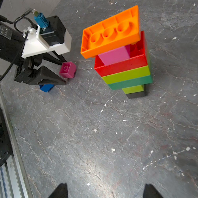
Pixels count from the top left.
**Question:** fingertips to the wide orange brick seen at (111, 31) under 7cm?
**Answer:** No.

